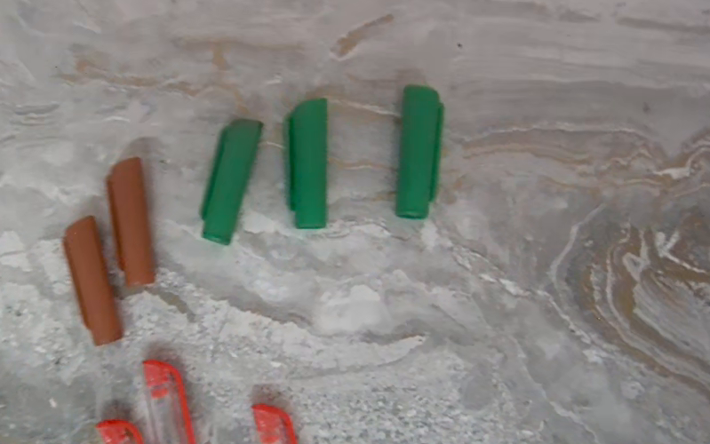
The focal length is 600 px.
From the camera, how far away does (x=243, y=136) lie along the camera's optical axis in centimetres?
20.7

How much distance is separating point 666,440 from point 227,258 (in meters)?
0.15

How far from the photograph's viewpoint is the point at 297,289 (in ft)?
0.71

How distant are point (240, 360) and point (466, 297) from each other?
81 mm

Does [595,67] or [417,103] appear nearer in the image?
[417,103]

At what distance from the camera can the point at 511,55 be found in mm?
238

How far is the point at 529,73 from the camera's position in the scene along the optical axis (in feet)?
0.78

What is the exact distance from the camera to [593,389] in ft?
0.76

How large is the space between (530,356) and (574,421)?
24mm

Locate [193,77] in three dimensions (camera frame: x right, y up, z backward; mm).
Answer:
(-60, 51, -215)

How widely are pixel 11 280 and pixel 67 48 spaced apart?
8.6 centimetres

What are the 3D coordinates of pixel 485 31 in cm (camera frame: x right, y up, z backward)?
(4.3, 6.4, -23.8)

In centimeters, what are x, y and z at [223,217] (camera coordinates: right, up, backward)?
(-4.6, 0.2, -20.4)

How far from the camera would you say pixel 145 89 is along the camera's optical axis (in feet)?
0.69

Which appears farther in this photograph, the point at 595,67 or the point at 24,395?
the point at 595,67

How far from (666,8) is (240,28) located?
0.15m

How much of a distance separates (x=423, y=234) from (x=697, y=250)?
8.9 centimetres

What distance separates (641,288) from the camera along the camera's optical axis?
0.782ft

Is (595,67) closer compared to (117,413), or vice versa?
(117,413)

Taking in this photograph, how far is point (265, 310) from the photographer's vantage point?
8.35 inches

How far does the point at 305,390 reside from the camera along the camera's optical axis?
8.36 inches
